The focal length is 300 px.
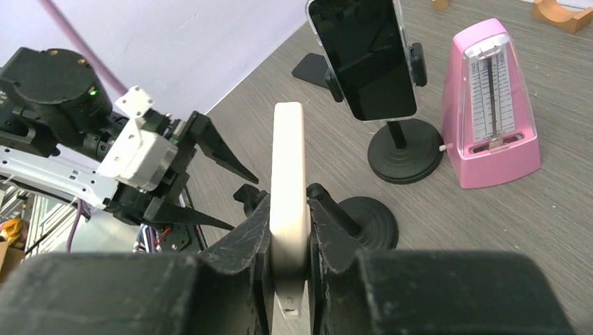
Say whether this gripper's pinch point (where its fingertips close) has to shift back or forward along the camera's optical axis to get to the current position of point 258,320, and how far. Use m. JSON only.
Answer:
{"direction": "back", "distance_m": 0.074}

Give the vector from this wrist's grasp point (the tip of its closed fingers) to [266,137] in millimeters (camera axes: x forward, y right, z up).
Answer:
(502, -64, 84)

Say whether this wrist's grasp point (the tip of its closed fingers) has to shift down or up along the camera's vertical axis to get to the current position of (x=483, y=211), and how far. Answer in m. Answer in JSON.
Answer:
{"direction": "down", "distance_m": 0.037}

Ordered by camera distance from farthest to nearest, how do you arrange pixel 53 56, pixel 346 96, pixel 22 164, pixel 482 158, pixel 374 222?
1. pixel 22 164
2. pixel 374 222
3. pixel 482 158
4. pixel 346 96
5. pixel 53 56

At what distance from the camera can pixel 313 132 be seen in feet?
1.936

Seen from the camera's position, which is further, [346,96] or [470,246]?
[470,246]

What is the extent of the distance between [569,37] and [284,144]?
0.545 meters

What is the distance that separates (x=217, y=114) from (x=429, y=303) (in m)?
0.805

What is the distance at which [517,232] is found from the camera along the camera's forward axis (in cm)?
35.2

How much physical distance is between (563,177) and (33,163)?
29.33 inches

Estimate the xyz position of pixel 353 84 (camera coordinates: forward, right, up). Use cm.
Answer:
(30.8, 5.6, 8.6)

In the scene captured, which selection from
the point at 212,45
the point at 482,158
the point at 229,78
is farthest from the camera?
the point at 229,78

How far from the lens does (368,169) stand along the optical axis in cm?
49.2

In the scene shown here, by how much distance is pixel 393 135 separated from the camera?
1.423ft

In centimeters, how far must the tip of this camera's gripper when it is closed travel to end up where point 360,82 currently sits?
19.7

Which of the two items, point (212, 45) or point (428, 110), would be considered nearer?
point (428, 110)

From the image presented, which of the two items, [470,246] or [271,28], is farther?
[271,28]

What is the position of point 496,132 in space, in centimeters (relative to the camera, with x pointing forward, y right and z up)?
(34.0, 22.5, 4.0)

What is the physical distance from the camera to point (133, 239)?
0.704 m

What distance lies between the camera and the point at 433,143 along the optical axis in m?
0.442

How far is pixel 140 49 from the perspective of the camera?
71.7 cm

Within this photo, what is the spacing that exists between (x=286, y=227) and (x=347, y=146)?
451mm

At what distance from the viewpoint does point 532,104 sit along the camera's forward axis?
415 mm

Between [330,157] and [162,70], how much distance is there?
51.6cm

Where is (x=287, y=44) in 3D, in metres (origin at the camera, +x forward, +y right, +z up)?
(0.791, -0.029, 0.326)

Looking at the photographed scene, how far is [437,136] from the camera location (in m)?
0.446

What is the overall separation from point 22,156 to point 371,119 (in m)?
0.528
